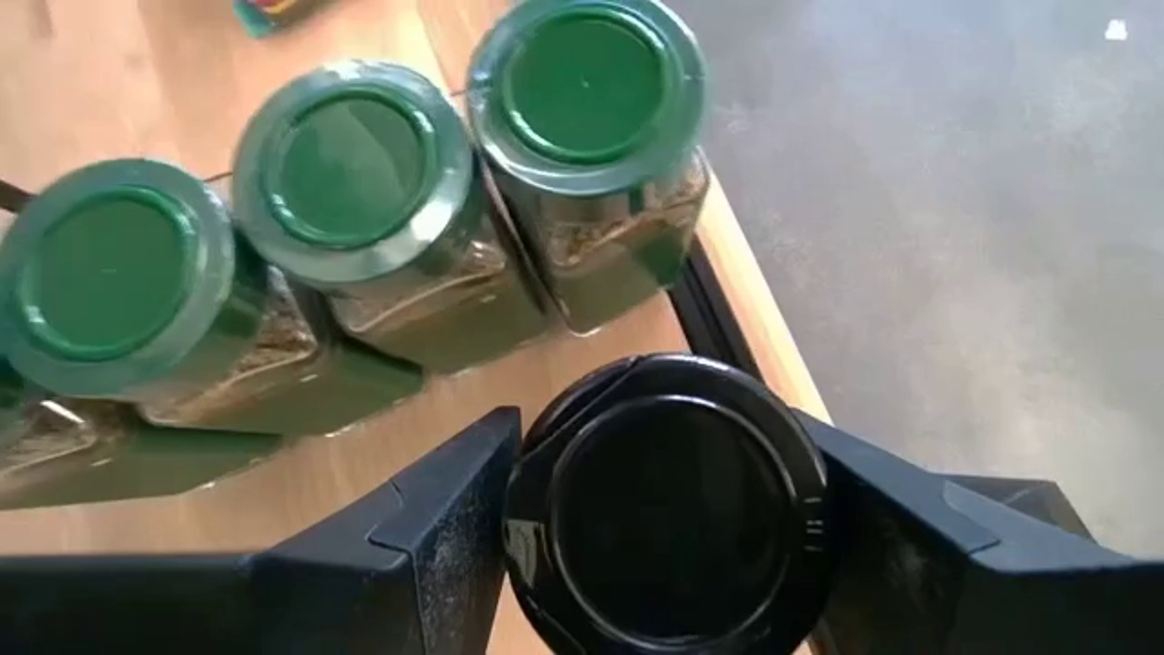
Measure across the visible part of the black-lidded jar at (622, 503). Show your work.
Physical size ~ 4.3 cm
Edges: (506, 503), (826, 503)
Size in pixels = 826 - 506 = 320 px
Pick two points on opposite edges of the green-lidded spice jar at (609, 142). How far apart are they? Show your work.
Physical size ~ 4.0 cm
Edges: (503, 191), (703, 99)
Size in pixels = sqrt((703 - 503)**2 + (191 - 99)**2) = 220 px
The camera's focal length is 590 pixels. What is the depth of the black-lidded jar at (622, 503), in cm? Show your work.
Distance = focal length * physical size / size in pixels = 590 * 4.3 / 320 = 7.9 cm
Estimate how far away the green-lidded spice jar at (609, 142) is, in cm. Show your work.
Distance = focal length * physical size / size in pixels = 590 * 4.0 / 220 = 10.7 cm
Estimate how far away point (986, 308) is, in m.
1.06
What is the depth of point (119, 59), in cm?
28.9
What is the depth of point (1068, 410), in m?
1.01
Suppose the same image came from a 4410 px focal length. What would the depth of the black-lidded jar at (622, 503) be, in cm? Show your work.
Distance = focal length * physical size / size in pixels = 4410 * 4.3 / 320 = 59.3 cm
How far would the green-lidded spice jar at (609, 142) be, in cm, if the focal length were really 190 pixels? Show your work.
Distance = focal length * physical size / size in pixels = 190 * 4.0 / 220 = 3.5 cm
